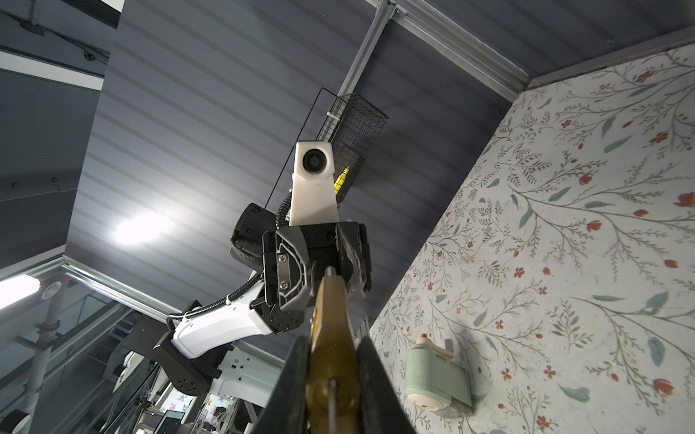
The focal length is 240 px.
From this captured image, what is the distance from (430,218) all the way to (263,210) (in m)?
0.545

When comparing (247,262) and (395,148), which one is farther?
(395,148)

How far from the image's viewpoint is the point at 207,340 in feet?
1.272

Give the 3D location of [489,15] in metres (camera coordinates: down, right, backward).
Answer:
(-0.371, 0.312, -0.491)

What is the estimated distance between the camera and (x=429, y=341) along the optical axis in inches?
15.26

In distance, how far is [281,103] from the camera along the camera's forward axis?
2.088 ft

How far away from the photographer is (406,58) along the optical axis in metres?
0.614

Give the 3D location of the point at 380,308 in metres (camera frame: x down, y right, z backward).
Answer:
(0.291, 0.144, -0.782)

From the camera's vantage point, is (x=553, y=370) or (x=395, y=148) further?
(x=395, y=148)

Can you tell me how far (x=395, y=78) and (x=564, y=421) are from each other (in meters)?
0.647

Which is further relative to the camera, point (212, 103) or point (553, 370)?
point (212, 103)

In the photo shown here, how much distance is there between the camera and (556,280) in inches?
12.45

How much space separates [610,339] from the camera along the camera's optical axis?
0.246 meters

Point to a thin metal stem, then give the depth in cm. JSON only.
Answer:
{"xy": [332, 398], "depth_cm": 6.5}

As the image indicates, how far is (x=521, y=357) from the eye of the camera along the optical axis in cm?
31.3

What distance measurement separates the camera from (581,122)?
0.389m

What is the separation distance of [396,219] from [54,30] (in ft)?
8.820

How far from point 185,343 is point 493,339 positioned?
1.571ft
